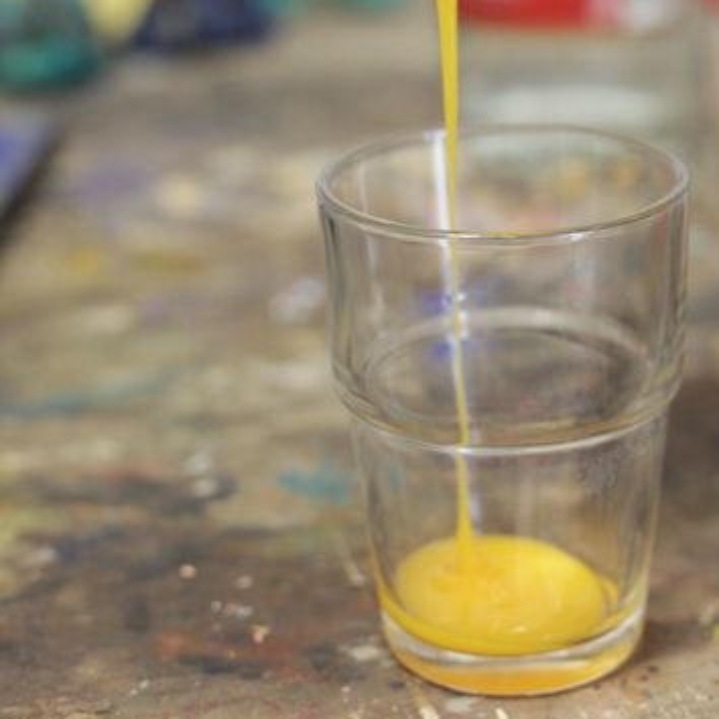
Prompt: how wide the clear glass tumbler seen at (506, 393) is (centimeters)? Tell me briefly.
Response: Approximately 6.3 centimeters.

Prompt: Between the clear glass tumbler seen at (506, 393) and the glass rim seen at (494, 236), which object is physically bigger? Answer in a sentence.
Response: That's the clear glass tumbler.

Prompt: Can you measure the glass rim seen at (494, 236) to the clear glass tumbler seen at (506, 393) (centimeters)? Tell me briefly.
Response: Straight line: 5.2 centimeters.

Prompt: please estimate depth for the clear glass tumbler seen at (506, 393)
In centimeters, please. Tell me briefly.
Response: Roughly 49.7 centimeters from the viewpoint.

